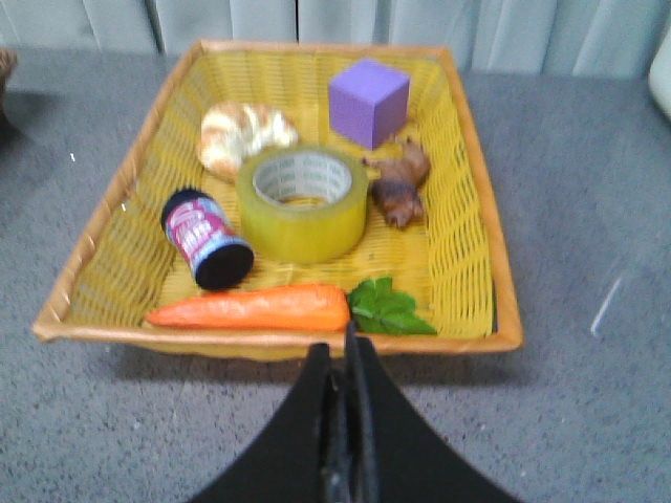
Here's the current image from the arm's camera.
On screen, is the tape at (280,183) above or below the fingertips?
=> In the frame, the tape at (280,183) is above the fingertips.
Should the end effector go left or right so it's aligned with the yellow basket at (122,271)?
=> I'm going with left.
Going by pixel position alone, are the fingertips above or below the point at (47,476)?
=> The fingertips appear above the point at (47,476) in the frame.
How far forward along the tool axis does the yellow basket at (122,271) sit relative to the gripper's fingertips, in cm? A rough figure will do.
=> Something like 24 centimetres.
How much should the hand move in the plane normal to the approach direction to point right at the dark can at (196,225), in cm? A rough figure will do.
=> Move 11 centimetres left and 6 centimetres down.
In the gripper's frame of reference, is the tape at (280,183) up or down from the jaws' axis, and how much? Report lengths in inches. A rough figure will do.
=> The gripper should go 2 inches down.
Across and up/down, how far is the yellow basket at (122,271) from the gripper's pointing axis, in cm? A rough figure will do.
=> Go 16 centimetres left and 8 centimetres down.
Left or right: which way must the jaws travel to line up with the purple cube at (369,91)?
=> I'm going with right.
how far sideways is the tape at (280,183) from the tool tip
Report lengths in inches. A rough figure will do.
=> Roughly 2 inches left.
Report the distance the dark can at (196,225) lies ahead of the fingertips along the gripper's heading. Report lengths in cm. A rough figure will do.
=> Around 27 centimetres to go.
